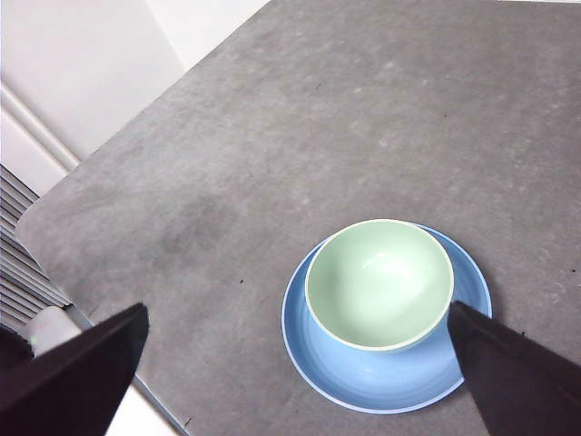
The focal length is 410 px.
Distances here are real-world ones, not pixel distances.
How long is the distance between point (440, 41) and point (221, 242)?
473 millimetres

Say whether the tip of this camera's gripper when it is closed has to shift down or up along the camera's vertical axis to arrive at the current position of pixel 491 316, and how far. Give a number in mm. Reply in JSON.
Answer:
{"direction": "down", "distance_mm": 57}

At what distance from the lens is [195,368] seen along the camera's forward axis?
0.443 m

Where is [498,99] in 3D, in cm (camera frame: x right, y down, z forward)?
(26.7, -15.6, 54.6)

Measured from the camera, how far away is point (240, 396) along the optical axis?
0.410 m

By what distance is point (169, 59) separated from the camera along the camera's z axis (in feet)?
4.682

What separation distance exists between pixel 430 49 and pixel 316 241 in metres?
0.389

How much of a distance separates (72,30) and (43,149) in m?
0.379

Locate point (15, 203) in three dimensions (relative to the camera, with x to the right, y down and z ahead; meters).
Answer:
(-0.896, -0.043, 1.306)

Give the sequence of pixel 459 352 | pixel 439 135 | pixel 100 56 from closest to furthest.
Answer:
pixel 459 352 < pixel 439 135 < pixel 100 56

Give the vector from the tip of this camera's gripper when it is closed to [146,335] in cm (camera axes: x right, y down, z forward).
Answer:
(-4.7, 0.7, 0.3)

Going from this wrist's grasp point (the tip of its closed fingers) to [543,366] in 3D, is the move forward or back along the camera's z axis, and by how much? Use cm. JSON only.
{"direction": "back", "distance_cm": 4.0}

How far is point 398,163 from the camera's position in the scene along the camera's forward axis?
1.741 ft

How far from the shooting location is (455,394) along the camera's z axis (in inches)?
13.91

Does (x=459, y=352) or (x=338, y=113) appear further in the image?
(x=338, y=113)

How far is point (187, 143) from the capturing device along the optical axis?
0.707m

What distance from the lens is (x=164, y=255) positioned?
56.0 cm

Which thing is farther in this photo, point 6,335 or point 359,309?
point 6,335

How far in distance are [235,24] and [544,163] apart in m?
0.949

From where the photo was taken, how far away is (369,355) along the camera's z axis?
1.288 ft

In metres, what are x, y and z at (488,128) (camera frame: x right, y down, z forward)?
(0.241, -0.111, 0.520)

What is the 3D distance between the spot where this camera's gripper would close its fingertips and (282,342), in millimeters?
324

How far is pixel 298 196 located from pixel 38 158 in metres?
1.145

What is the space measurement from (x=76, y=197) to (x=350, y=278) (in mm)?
524

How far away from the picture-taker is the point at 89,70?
4.230 ft

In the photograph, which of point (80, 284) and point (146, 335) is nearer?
point (146, 335)

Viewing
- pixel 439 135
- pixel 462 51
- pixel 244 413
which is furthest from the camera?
pixel 462 51
